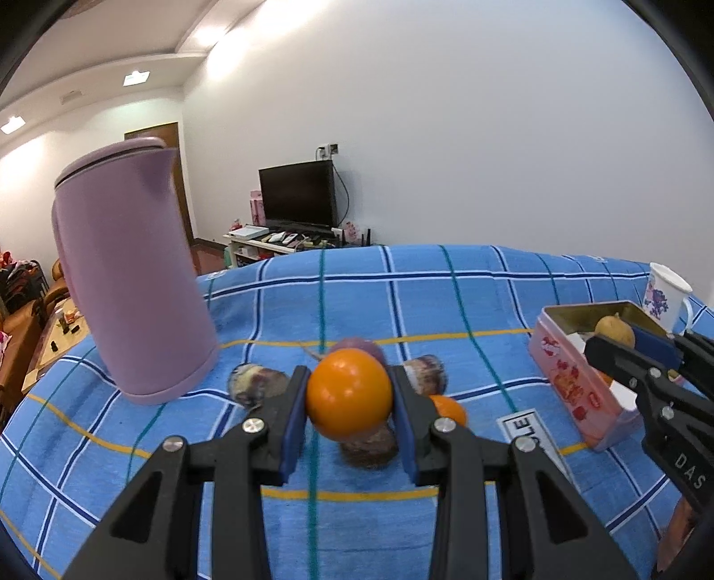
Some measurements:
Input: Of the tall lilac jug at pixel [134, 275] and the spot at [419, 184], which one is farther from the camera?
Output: spot at [419, 184]
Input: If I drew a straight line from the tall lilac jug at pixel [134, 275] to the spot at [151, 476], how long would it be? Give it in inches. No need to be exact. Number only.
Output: 7
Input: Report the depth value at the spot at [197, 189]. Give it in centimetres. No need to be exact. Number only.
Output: 322
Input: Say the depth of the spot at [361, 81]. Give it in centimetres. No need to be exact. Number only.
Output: 124
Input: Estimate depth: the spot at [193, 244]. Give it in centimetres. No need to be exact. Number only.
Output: 378
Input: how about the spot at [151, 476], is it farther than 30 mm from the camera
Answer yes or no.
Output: Yes.
